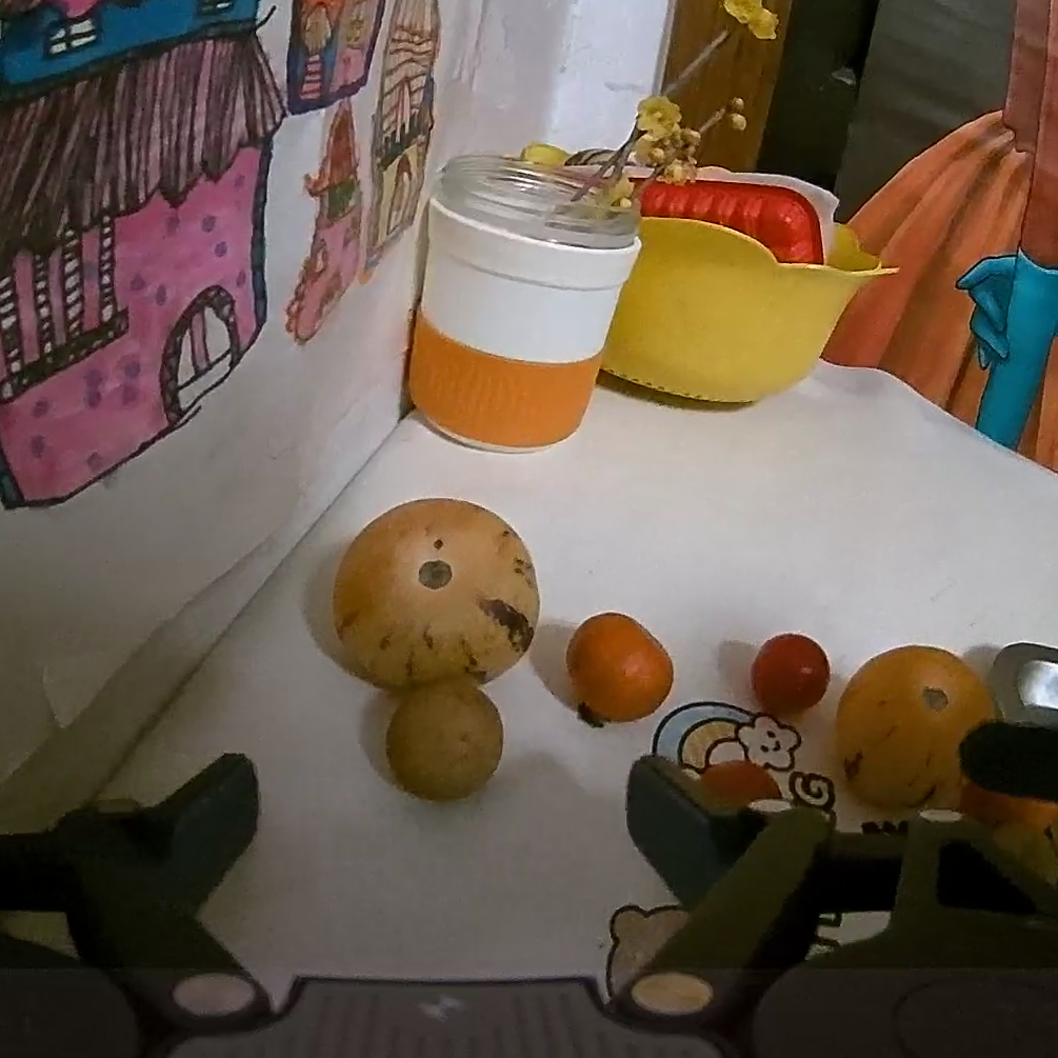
In the sentence 'the small brown round fruit at (x=444, y=749) is ___ than the white-and-orange jar', which word makes the sentence true, smaller or bigger?
=> Smaller.
If a cloth is pulled across the picture starting from the right edge, which gets covered first: the white-and-orange jar or the yellow round fruit at (x=906, y=715)?
=> The yellow round fruit.
If the small brown round fruit at (x=444, y=749) were nudged slightly to the right in the image, would the gap between it and the yellow round fruit at (x=906, y=715) in the photo shrink?
=> Yes.
